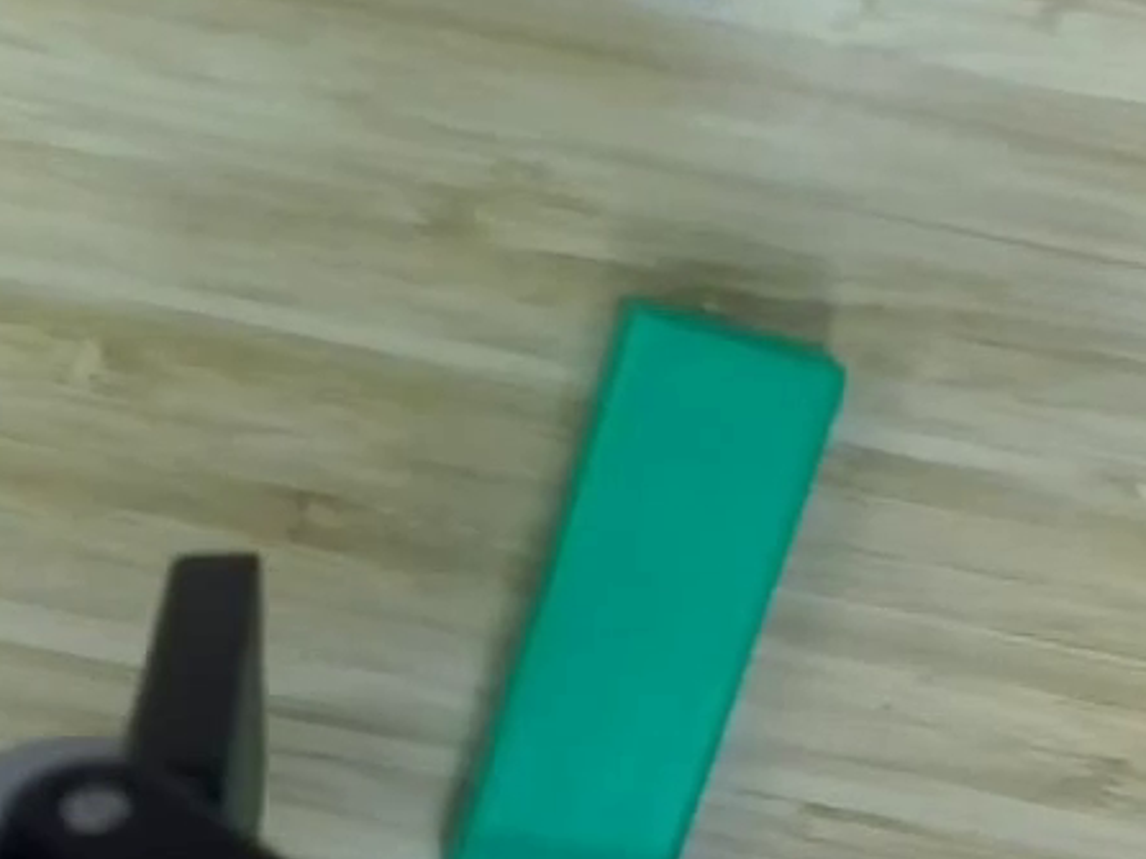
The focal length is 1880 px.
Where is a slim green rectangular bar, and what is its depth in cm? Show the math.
Pixel: (711, 408)
Opposite edges: (537, 607), (742, 672)
Size in pixels = sqrt((742 - 537)**2 + (672 - 607)**2) = 215 px
Real size ~ 2.8 cm
Distance from the camera = focal length * real size / size in pixels = 1880 * 2.8 / 215 = 24.5 cm
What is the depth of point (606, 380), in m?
0.242
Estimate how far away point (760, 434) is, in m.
0.238
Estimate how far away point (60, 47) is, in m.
0.248
